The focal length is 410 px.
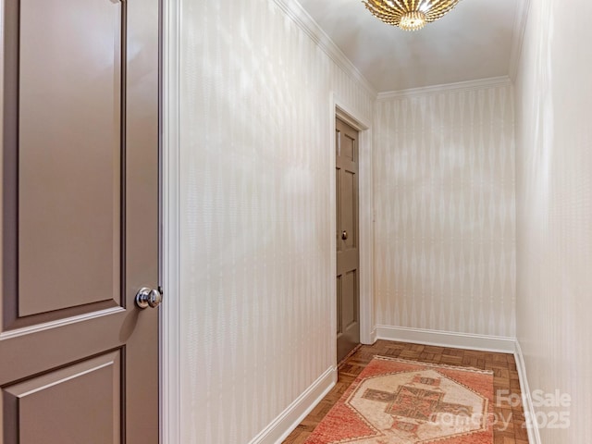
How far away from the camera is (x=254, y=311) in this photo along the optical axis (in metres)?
2.06

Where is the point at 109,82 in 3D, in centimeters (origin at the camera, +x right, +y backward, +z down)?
(-59, -129, -44)

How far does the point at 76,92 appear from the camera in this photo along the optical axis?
1188mm

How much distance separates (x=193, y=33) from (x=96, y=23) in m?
0.46

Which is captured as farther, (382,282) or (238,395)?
(382,282)

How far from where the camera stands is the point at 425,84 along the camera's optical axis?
3977 millimetres

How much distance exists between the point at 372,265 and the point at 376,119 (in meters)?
1.53

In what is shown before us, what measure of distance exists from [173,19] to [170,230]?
31.1 inches

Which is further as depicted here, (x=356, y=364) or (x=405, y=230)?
(x=405, y=230)

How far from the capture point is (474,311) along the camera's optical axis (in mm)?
3939

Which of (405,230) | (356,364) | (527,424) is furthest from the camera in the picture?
(405,230)

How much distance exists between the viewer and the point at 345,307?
3646 millimetres

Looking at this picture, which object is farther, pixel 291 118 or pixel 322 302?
pixel 322 302

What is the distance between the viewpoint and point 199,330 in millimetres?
1663

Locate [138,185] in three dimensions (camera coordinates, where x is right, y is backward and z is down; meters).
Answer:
(-0.53, -1.38, -0.12)

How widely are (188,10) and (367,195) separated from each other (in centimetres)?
277

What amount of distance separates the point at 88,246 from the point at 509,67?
364 cm

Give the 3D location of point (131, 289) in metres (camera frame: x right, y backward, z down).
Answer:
(-0.55, -1.37, 0.22)

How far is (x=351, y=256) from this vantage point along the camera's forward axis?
378cm

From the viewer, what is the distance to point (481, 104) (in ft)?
12.8

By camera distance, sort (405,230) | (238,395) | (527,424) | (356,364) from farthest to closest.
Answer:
(405,230) > (356,364) > (527,424) > (238,395)

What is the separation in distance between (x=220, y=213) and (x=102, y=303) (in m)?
0.67

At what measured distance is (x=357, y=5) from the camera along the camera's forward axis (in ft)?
8.14
